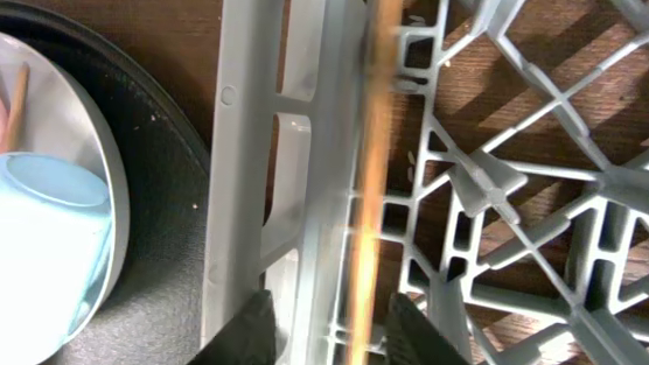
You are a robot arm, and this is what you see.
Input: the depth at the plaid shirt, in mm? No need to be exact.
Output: I can't tell, because I don't see any plaid shirt.
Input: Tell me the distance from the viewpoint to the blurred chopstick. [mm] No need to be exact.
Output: Judging by eye, the blurred chopstick is 152 millimeters from the camera.
